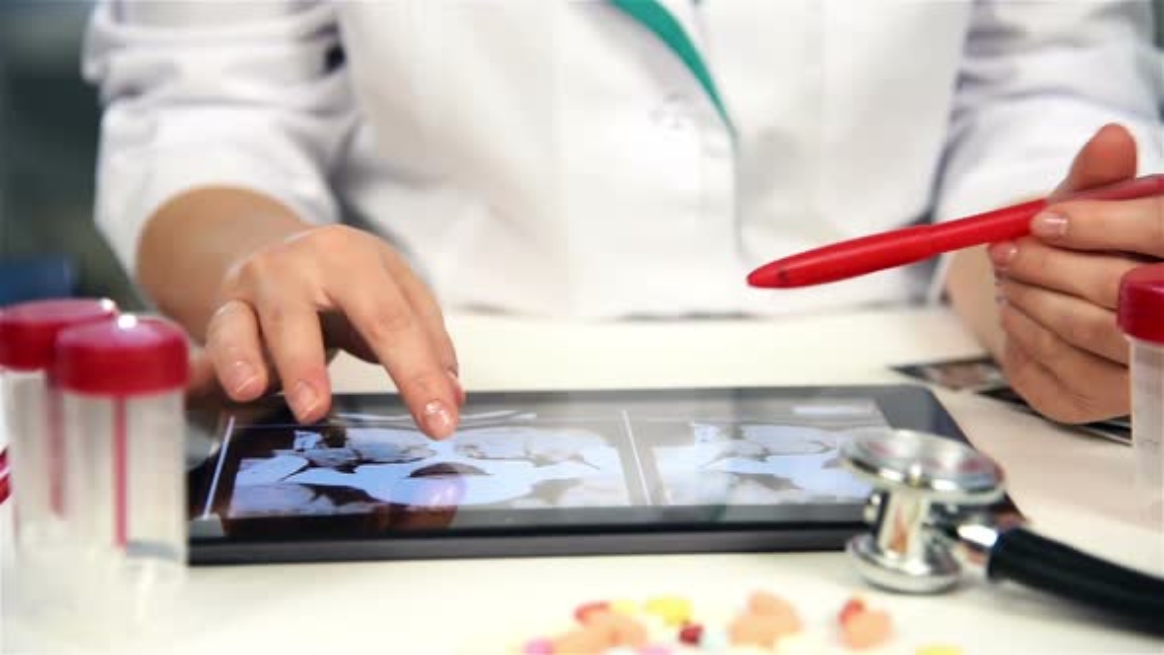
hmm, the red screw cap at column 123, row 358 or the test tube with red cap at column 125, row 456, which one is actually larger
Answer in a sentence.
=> Size-wise, of the red screw cap at column 123, row 358 and the test tube with red cap at column 125, row 456, the bigger one is the test tube with red cap.
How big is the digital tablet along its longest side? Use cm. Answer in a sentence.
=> The longest side of the digital tablet is approximately 20.0 cm.
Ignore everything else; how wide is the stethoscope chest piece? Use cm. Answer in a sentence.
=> A grasp on the stethoscope chest piece requires a jaw opening of about 3.7 cm.
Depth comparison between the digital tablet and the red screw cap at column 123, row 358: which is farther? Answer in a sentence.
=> Of the digital tablet and the red screw cap at column 123, row 358, the one farther from the camera is the digital tablet.
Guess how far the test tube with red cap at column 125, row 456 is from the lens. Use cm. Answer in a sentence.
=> The range from the camera to the test tube with red cap at column 125, row 456 is 46.7 cm.
